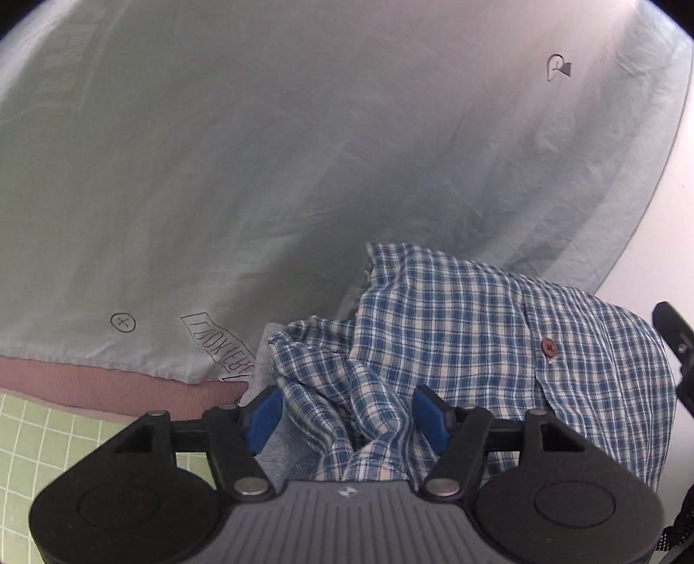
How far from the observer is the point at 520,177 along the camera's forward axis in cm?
21.5

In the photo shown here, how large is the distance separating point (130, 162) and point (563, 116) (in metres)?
0.322

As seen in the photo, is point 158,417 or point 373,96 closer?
point 158,417

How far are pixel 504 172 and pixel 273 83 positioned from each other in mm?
179

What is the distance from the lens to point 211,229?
0.198 meters

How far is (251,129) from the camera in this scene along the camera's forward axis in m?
0.155

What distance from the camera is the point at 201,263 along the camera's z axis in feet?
0.706

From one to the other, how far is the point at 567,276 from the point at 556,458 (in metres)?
0.295

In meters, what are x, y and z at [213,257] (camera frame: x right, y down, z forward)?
(-0.092, -0.041, 0.213)

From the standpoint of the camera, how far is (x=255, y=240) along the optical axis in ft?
0.688

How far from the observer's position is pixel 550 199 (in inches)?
9.09

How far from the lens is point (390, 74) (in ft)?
0.475

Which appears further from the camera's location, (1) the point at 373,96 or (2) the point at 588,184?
(2) the point at 588,184

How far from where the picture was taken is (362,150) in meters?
0.178

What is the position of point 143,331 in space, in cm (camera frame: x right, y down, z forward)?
(-18.6, 1.5, 25.8)

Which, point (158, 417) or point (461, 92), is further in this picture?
point (461, 92)

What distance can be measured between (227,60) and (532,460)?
0.675 ft

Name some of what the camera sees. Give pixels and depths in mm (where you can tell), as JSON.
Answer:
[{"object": "green grid mat", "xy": [39, 443]}, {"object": "grey garment", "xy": [278, 447]}, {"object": "pink strip", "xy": [109, 386], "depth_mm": 281}, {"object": "pale printed curtain", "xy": [304, 174], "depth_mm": 182}, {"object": "blue-and-white plaid shirt", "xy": [477, 330]}]
